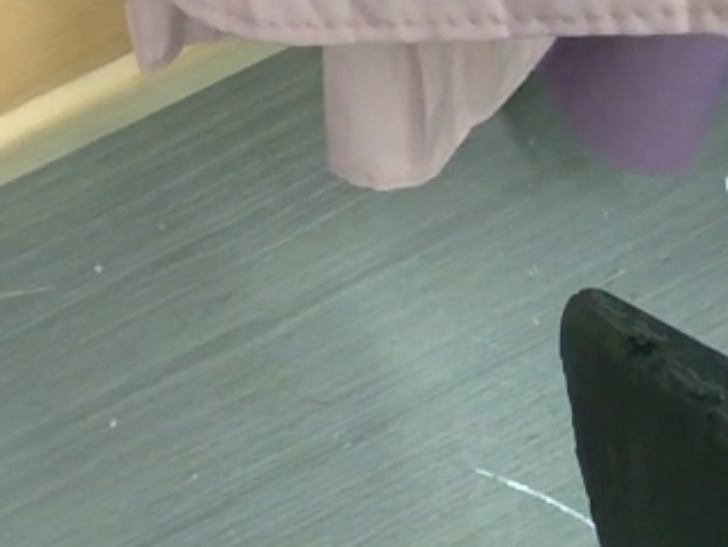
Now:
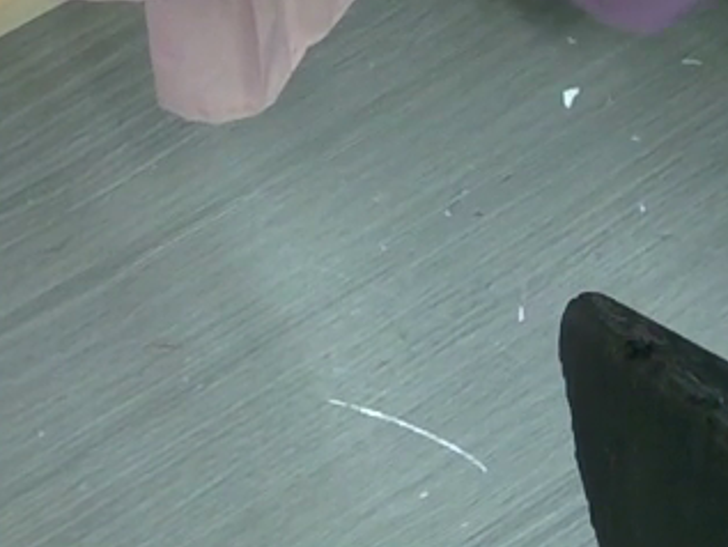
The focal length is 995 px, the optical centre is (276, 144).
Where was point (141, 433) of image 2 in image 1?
[289, 485]
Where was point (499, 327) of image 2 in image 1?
hidden
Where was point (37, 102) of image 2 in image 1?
[211, 161]
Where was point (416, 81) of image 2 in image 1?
[576, 160]
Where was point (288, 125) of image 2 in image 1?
[447, 195]
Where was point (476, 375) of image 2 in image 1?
hidden
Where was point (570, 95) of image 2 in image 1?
out of view
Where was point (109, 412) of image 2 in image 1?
[260, 461]
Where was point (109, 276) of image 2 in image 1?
[268, 330]
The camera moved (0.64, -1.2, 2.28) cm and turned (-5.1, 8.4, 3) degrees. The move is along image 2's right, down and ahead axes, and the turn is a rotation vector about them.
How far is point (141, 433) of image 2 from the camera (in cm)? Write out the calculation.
Same point in image 1: (289, 485)
Lens distortion: small
Without the rotation = (289, 485) rotated by (5.1, -8.4, -3) degrees = (159, 393)
Shift in y = 393 - 433 = -40 px
Pixels from centre = 393 - 144 = 249 px
Depth = (focal length × move down - pixels from centre × move ahead) / shift = (995 × (-1.2) - 249 × 2.28) / (-40) = (-1194 - 567.72) / (-40) = -1761.72 / (-40) = 44.0 cm
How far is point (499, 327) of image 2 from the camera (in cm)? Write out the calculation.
Same point in image 1: hidden, so can't triangulate
Depth by eye ≈ 46.3 cm
